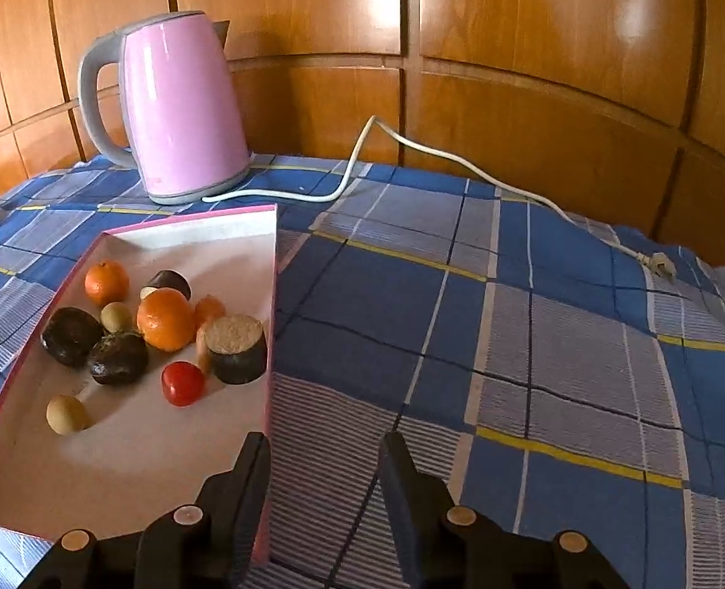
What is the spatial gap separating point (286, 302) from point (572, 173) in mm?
420

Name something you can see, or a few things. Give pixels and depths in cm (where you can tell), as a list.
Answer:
- pink kettle (183, 111): 37.0 cm
- pink-rimmed shallow box (267, 279)
- small yellow fruit (65, 415): 16.4 cm
- red tomato (183, 382): 19.0 cm

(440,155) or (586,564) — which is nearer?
(586,564)

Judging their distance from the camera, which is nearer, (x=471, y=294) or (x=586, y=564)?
(x=586, y=564)

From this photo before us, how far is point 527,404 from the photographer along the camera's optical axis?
0.224m

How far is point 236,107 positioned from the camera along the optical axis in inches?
16.70

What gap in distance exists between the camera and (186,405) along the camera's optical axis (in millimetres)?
200

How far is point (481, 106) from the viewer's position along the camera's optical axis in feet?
1.461

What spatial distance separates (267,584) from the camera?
0.420 feet

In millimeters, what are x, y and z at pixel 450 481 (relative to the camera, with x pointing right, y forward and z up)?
(48, 179, -96)

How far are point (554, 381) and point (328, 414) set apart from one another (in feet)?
0.516

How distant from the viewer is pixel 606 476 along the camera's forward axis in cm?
17.9

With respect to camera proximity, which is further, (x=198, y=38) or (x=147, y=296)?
(x=198, y=38)

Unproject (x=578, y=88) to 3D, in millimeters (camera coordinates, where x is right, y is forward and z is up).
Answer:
(278, 381, 268)

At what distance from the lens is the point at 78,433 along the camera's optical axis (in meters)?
0.176

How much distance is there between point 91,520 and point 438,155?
485mm

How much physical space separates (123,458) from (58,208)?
54.8 centimetres

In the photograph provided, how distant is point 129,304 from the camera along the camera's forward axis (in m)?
0.274
